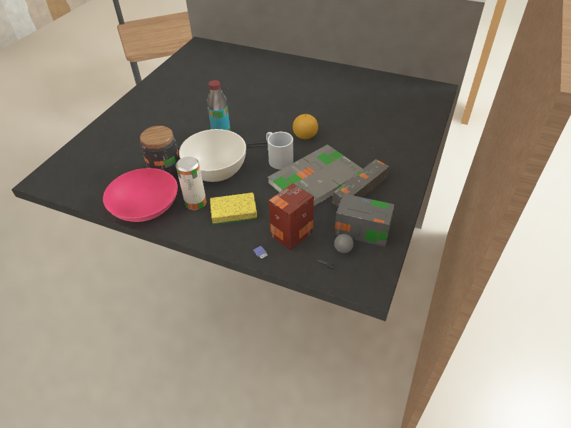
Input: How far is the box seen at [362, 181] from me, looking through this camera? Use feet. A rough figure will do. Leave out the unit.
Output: 4
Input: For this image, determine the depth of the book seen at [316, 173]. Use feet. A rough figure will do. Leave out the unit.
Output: 4
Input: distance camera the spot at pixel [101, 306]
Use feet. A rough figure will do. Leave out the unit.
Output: 6
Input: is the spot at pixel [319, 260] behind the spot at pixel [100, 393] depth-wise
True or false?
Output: false
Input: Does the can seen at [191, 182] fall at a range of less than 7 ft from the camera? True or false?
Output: true
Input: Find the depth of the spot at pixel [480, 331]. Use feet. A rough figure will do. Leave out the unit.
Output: 6
